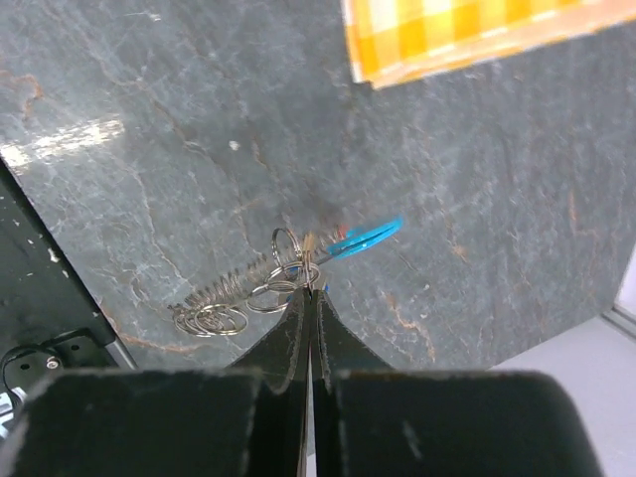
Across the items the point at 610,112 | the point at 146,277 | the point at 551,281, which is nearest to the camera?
the point at 146,277

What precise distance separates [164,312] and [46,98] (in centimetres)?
19.3

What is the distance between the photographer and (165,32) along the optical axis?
0.824 feet

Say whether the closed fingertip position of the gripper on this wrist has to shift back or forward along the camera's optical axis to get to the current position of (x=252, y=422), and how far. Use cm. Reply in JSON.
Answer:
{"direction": "back", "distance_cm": 11.3}

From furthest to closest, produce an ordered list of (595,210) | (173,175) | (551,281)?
(551,281)
(595,210)
(173,175)

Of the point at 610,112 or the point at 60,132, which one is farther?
the point at 610,112

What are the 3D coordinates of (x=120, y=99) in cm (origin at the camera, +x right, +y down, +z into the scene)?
(-13.2, -9.4, 26.1)

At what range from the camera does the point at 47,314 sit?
1.028ft

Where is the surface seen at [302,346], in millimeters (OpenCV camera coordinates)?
(-3, 25, 90)

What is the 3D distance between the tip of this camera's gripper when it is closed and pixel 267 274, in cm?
22.7

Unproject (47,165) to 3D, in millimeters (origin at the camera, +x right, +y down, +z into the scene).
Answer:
(-185, -51, 264)

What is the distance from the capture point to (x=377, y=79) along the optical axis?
30.1 centimetres

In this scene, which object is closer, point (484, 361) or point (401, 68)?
point (401, 68)

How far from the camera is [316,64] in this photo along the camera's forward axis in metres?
0.29

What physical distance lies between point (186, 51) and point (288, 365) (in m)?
0.25

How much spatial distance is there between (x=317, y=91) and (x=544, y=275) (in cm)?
43.5

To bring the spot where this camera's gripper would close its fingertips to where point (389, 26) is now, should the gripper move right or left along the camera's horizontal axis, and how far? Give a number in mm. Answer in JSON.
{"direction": "right", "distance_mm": 57}

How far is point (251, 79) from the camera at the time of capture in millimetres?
284

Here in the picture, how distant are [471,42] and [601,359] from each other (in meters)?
0.60

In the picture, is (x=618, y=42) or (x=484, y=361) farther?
(x=484, y=361)

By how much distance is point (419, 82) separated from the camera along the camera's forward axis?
0.33 metres

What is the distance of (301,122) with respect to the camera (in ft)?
1.03

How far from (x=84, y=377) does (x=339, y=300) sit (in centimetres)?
39.8

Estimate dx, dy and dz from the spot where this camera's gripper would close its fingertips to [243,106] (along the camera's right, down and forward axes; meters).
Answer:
(-0.052, -0.120, 0.142)

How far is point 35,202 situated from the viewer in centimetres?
27.2

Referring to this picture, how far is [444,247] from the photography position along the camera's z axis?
0.44 m

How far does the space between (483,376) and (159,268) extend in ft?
1.09
